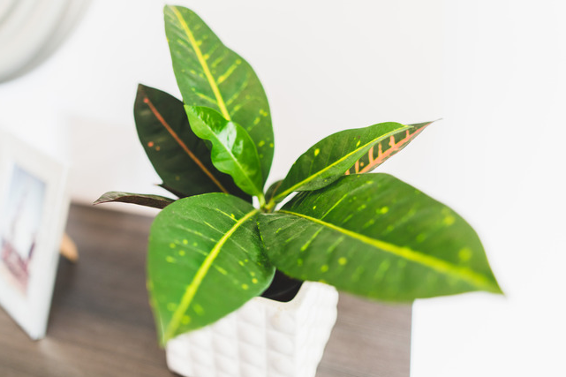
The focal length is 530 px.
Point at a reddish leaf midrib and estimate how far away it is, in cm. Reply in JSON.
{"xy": [183, 145], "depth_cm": 42.1}
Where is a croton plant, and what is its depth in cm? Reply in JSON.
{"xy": [268, 232], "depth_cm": 34.2}
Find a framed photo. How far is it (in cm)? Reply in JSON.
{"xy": [24, 236], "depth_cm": 55.5}
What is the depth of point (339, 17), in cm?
48.3
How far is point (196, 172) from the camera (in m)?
0.43
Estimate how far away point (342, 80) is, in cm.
50.7
